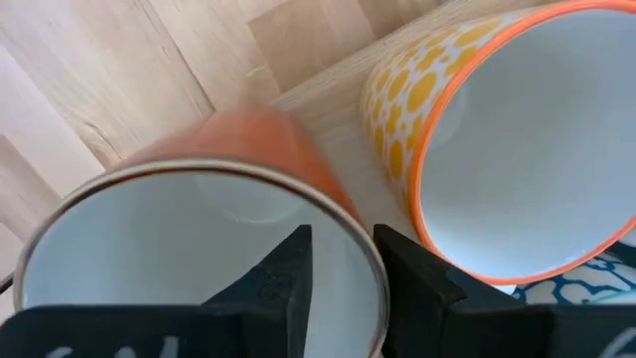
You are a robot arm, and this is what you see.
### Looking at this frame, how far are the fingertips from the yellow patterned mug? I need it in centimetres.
approx. 6.8cm

